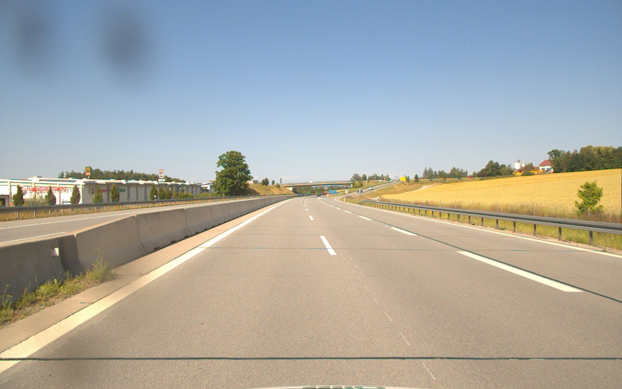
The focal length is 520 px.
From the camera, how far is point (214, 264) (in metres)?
11.3

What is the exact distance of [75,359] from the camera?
191 inches

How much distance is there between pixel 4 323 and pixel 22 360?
61.9 inches

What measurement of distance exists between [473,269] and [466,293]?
2.92 meters

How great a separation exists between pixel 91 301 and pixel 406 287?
4867 mm

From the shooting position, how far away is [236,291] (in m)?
8.27

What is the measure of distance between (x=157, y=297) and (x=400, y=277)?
4.37 m

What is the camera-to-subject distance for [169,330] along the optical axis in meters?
5.85

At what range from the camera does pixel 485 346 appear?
17.9 feet

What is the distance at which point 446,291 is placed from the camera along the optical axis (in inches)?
330

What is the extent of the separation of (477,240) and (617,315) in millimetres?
11363

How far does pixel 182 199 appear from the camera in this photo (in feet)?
244

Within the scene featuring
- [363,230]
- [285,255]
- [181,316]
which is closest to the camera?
[181,316]

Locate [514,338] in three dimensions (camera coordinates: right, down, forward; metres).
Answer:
(2.13, 1.51, 5.63)

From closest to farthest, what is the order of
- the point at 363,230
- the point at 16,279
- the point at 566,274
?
the point at 16,279 → the point at 566,274 → the point at 363,230

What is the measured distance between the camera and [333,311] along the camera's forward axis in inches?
271

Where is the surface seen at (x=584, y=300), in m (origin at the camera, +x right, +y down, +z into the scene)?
(3.97, 1.54, 7.74)

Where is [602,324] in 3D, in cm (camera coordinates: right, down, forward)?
(348, 154, 637)

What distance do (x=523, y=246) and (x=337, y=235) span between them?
6.41m

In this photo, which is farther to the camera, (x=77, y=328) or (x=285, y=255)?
(x=285, y=255)

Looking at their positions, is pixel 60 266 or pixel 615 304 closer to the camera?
pixel 615 304

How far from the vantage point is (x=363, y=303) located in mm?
7452

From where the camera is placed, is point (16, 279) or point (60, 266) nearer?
point (16, 279)
